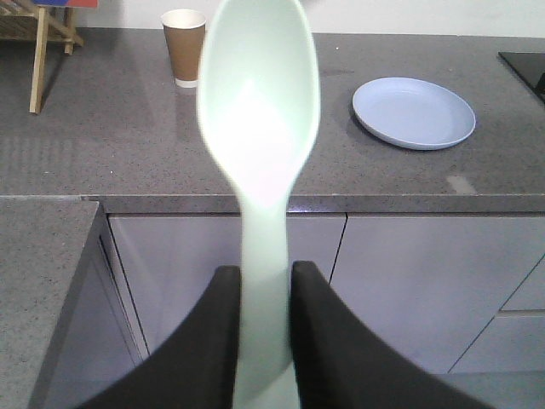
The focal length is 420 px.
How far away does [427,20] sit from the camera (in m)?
1.08

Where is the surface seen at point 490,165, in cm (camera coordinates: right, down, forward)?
(38.9, -3.5, 72.8)

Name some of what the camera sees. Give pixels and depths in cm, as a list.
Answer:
- spoon (261, 110): 15.5 cm

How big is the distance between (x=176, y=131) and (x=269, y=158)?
25.29 inches

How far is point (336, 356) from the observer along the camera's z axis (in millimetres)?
73

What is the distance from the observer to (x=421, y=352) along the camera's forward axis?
1.08m

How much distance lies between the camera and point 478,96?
2.913ft

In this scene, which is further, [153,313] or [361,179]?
[153,313]

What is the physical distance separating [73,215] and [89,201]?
0.03m

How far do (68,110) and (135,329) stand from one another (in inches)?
19.32

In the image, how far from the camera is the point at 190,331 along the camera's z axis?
0.269 ft

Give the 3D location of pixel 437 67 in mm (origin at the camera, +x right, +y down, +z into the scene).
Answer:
(397, -273, 974)

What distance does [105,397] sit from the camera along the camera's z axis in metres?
0.06

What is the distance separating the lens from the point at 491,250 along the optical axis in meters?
0.79

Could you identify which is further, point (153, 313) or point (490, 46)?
point (490, 46)

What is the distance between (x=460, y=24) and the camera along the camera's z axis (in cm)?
109.7

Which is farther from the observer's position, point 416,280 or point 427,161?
point 416,280

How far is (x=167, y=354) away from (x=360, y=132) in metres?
0.74
